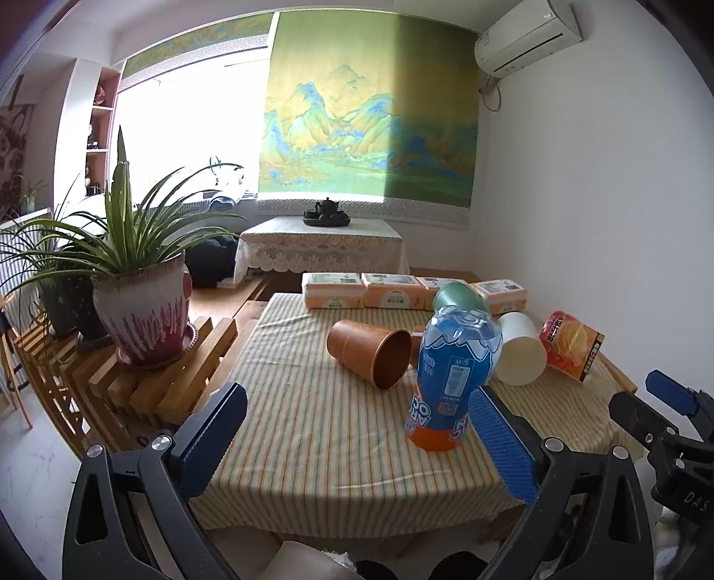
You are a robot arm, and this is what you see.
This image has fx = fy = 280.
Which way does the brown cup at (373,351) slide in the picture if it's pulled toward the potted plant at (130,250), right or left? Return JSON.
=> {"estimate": "left"}
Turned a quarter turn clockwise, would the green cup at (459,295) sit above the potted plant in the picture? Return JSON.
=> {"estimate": "no"}
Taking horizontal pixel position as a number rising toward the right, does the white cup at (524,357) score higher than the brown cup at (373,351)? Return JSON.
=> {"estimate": "yes"}
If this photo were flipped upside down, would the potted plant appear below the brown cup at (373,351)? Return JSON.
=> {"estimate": "yes"}
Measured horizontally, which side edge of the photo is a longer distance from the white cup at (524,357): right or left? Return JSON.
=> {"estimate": "left"}
